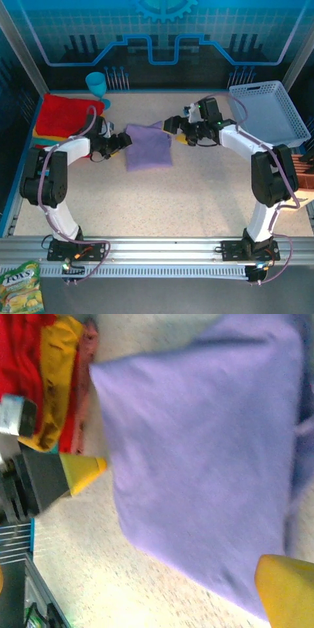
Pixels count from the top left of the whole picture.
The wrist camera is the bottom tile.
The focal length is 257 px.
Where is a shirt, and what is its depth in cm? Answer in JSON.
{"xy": [201, 445], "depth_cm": 20.4}
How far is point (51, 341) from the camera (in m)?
0.35
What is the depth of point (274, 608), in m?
0.08
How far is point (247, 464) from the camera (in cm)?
17.5
